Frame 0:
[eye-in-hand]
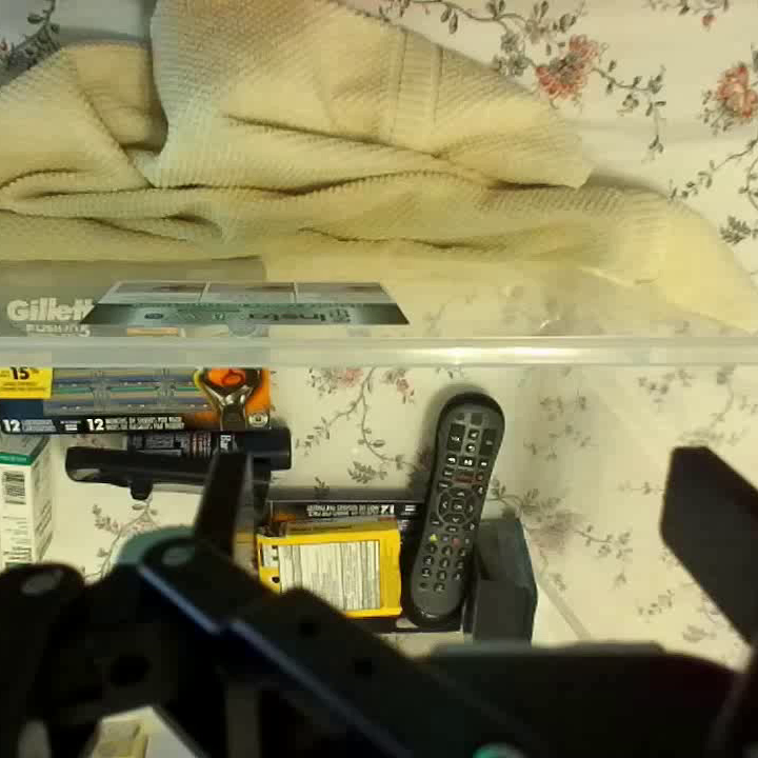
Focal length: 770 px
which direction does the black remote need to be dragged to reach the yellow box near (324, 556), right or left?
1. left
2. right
1. left

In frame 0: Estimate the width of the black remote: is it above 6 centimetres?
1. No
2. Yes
1. No

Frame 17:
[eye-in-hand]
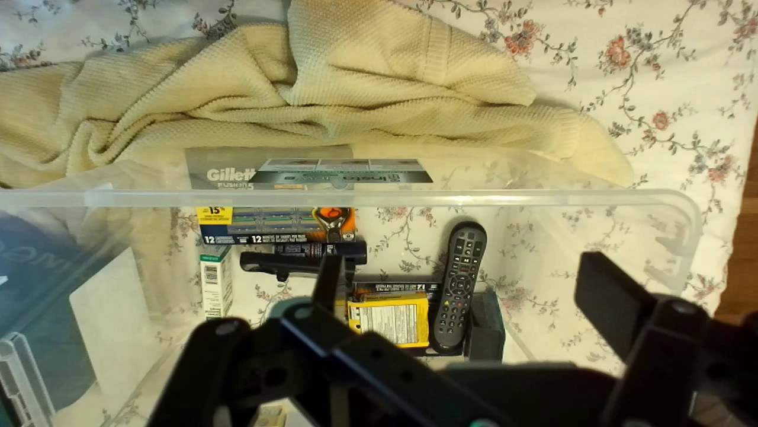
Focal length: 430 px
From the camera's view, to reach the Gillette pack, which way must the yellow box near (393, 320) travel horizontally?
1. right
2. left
2. left

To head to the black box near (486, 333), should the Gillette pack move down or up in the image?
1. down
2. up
1. down

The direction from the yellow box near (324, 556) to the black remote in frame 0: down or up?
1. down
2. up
2. up

